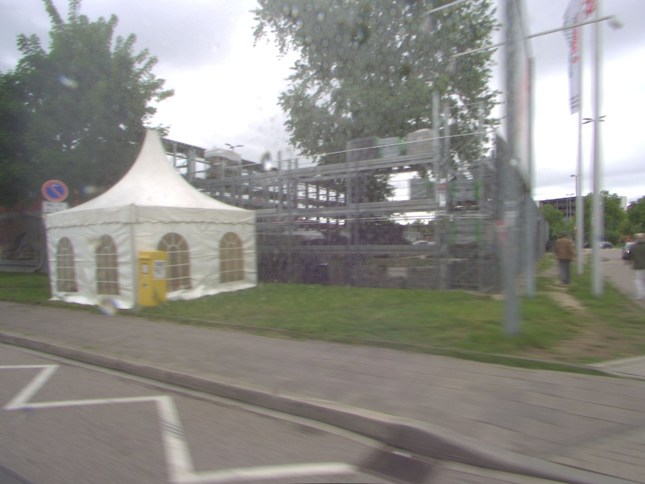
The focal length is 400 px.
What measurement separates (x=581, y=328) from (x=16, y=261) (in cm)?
2824

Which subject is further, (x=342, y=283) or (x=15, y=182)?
(x=15, y=182)

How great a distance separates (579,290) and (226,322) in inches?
393

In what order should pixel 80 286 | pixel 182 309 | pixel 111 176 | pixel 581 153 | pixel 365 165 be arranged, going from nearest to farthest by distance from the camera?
pixel 182 309 < pixel 80 286 < pixel 365 165 < pixel 111 176 < pixel 581 153

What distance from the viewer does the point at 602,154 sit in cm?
927

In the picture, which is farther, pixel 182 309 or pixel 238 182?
pixel 238 182

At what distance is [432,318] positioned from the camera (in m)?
6.92

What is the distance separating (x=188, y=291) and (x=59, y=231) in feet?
13.4

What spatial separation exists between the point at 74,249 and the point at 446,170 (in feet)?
37.3

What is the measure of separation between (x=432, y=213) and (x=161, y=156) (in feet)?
26.0

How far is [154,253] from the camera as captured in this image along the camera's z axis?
900 centimetres

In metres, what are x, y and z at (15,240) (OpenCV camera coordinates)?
(-17.88, -0.05, 23.62)

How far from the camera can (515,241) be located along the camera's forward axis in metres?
5.48

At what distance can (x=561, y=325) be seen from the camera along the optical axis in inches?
253

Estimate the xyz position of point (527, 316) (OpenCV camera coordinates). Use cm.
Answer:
(362, 127, 685)

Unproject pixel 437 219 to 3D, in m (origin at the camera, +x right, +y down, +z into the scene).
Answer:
(3.12, -0.59, 10.61)

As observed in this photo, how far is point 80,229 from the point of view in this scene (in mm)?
10455

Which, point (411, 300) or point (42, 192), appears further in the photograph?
point (42, 192)

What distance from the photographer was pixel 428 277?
1122cm

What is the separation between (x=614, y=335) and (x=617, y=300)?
4.66 metres

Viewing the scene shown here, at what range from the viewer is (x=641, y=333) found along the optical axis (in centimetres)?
625

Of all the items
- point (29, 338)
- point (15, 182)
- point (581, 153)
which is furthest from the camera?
point (581, 153)

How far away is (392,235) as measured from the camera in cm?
1138
